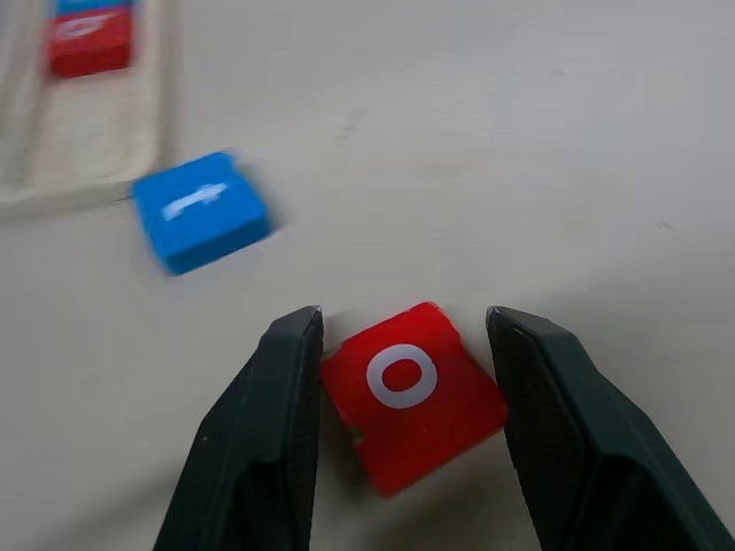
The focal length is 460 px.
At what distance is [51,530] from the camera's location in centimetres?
8.3

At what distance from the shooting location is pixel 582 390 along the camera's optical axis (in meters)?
0.07

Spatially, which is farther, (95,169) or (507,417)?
(95,169)

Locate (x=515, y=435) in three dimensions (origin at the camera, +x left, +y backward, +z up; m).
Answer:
(-0.029, -0.087, -0.031)

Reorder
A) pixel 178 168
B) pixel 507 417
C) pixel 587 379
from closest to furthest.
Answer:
pixel 587 379 → pixel 507 417 → pixel 178 168

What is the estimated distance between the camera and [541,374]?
0.251 ft

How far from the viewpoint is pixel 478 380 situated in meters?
0.10

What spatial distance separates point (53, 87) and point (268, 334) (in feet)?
0.44

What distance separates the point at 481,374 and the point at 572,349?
0.077ft

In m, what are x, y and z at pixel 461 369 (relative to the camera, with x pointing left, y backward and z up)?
(-0.021, -0.098, -0.020)

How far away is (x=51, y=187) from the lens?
0.13 meters

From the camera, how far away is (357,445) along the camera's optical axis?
8.7cm

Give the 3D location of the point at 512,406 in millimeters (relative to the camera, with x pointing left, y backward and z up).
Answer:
(-30, -90, -26)

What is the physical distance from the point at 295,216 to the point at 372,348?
1.69 inches

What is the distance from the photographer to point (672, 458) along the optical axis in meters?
0.06

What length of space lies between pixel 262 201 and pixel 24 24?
0.464ft

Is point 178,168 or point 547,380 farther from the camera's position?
point 178,168

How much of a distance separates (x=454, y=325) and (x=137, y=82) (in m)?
0.14

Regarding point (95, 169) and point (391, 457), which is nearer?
point (391, 457)

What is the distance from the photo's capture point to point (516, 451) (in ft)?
0.28

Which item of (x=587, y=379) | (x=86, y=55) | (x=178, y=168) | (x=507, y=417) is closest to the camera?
(x=587, y=379)

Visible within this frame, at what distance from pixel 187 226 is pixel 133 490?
59 mm

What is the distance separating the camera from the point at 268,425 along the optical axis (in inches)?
2.54
